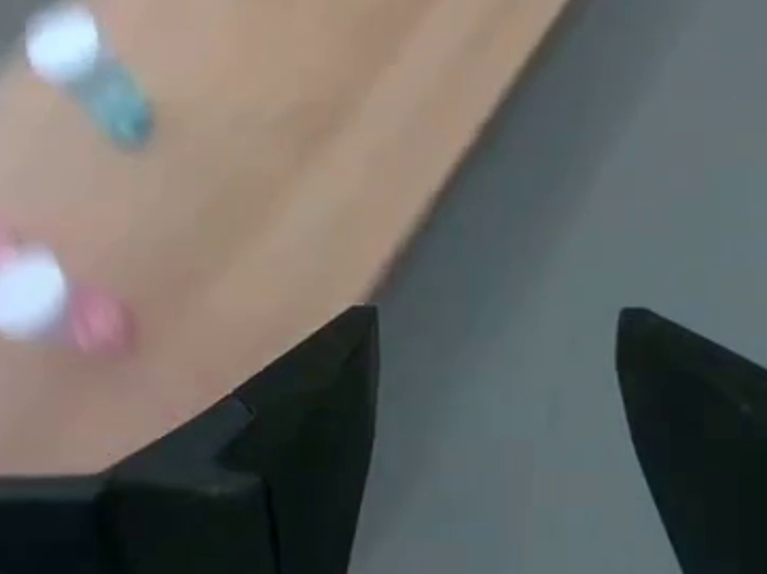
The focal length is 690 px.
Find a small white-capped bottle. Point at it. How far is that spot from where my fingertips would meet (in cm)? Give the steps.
Where the fingertips would meet: pixel (501, 337), depth ≈ 11.0 cm
Small white-capped bottle: pixel (73, 60), depth ≈ 24.7 cm
Forward = object depth − fingertip depth = 24.7 − 11.0 = 13.7 cm
Right of the fingertips ≈ -14.2 cm
Down from the fingertips ≈ -7.6 cm
Straight-line distance = √(forward² + right² + down²) = √(13.7² + (-14.2)² + (-7.6)²) = 21.1 cm
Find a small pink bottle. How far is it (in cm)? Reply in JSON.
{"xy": [39, 308], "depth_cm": 21.3}
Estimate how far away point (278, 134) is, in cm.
30.7
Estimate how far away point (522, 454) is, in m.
0.305
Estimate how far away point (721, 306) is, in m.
0.331
